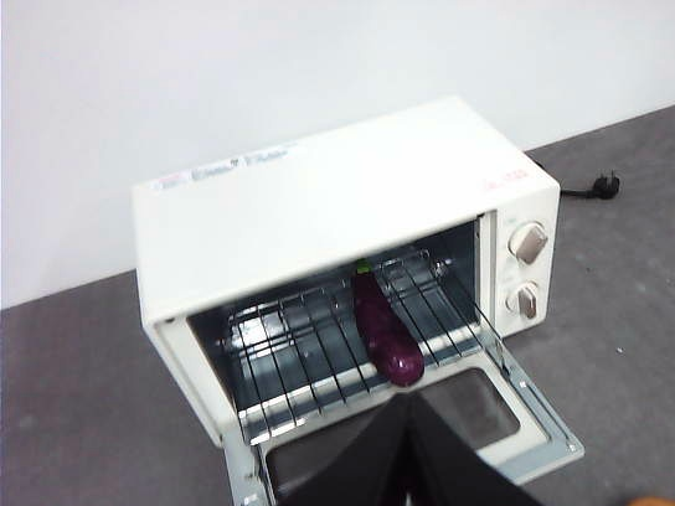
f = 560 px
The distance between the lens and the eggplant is 0.496 m.
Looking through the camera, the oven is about 0.503 m away.
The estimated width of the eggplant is 0.042 m.
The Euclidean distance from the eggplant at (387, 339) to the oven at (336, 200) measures 0.132 m.
